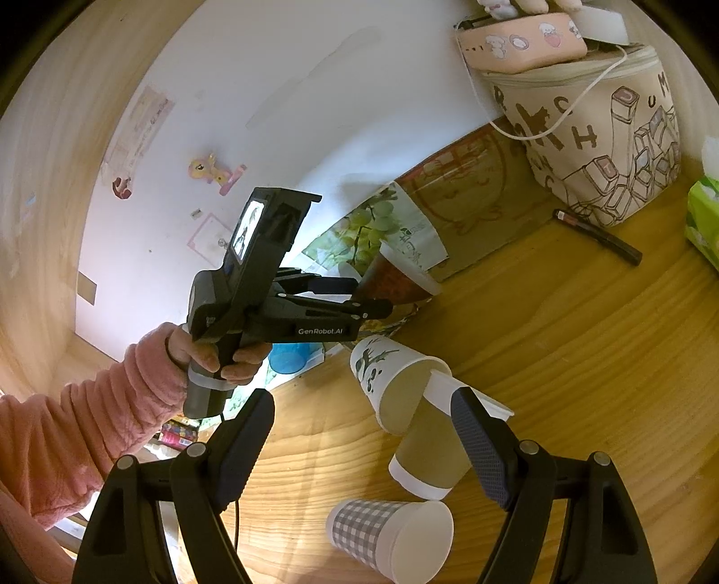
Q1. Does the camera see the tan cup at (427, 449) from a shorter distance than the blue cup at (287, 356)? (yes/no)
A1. yes

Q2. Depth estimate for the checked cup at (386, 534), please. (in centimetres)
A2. 14.2 centimetres from the camera.

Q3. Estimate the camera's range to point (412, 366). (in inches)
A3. About 7.7 inches.

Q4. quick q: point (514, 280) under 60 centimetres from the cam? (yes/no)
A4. yes

